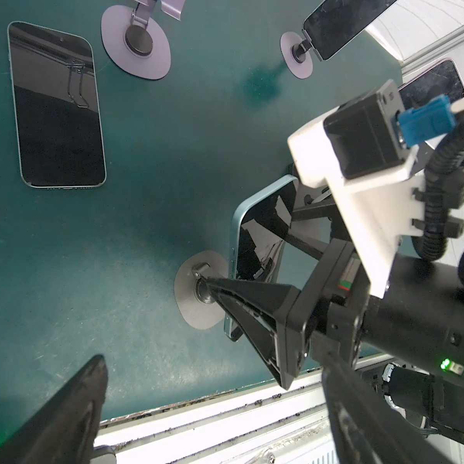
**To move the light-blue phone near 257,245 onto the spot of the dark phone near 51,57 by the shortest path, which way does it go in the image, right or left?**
left

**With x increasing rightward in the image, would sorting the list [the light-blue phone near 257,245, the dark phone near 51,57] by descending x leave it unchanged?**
yes

